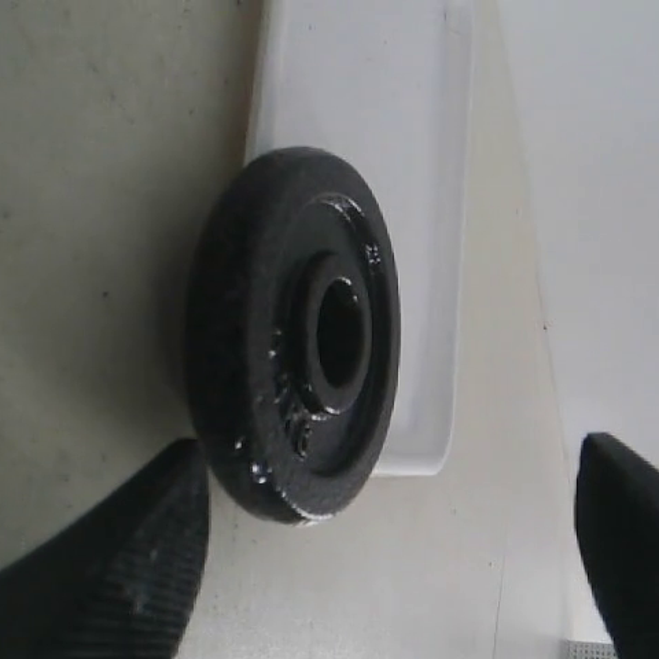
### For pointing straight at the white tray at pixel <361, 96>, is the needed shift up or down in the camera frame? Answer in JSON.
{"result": "up"}

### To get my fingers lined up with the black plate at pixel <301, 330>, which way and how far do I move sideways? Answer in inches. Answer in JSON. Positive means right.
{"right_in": -0.8}

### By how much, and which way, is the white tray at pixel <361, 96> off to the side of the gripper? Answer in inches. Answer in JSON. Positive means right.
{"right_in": -0.4}

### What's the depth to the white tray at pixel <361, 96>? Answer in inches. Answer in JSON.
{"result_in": 9.6}

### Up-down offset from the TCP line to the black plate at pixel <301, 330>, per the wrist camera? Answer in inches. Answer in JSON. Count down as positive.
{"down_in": -0.5}

